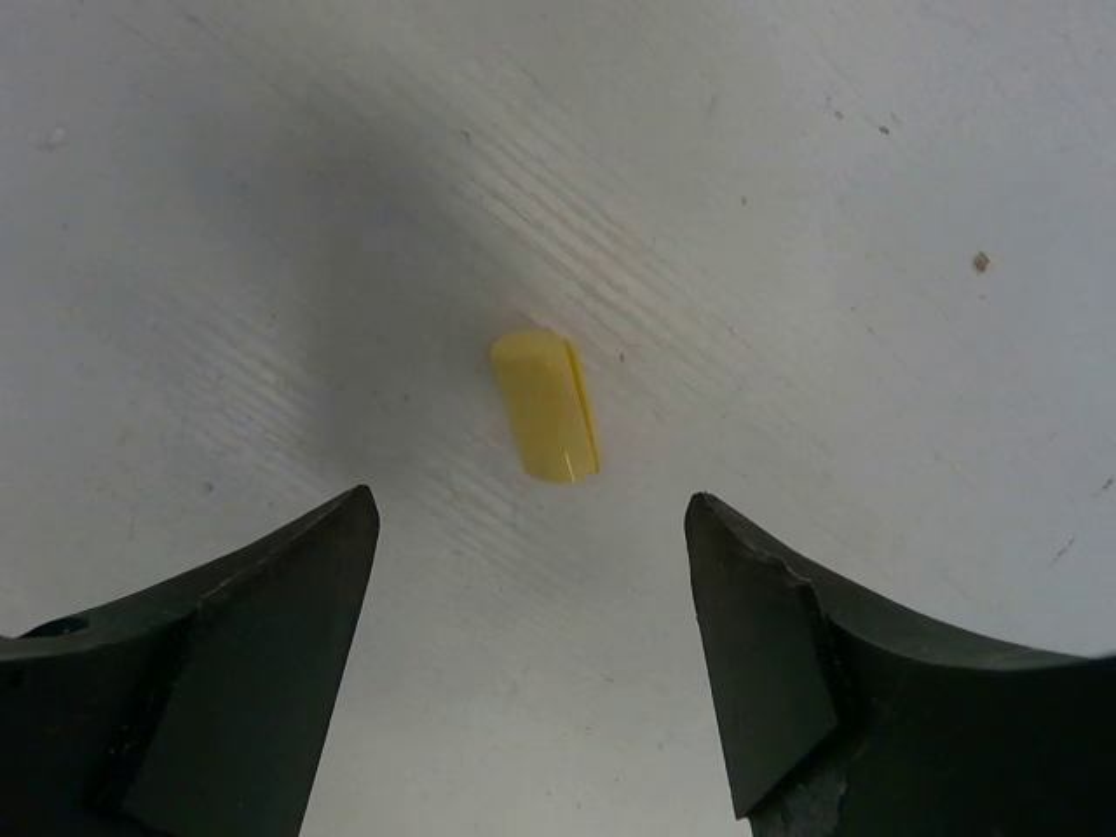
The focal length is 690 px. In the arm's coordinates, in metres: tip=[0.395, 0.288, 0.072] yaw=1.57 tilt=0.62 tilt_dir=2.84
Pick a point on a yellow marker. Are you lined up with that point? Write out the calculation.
Yellow marker: at (536, 365)
Spot straight below the gripper: (501, 434)
Error right in the picture ≈ 0.008 m
Error up in the picture ≈ 0.024 m
Picture right, in the arm's axes = (cos(yaw), sin(yaw)) = (cos(1.57), sin(1.57)) = (0.001, 1.000)
Picture up, in the arm's axes = (-sin(yaw), cos(yaw)) = (-1.000, 0.001)
Move = error right × picture right + error up × picture up = 0.008 × (0.001, 1.000) + 0.024 × (-1.000, 0.001) = (-0.024, 0.008) m
Target = tip + move = (0.395, 0.288) + (-0.024, 0.008) = (0.371, 0.296) m
Length of the move = √((-0.024)² + 0.008²) = 0.025 m
Lined up (within 0.02 m)? 0.025 ≥ 0.02, so no
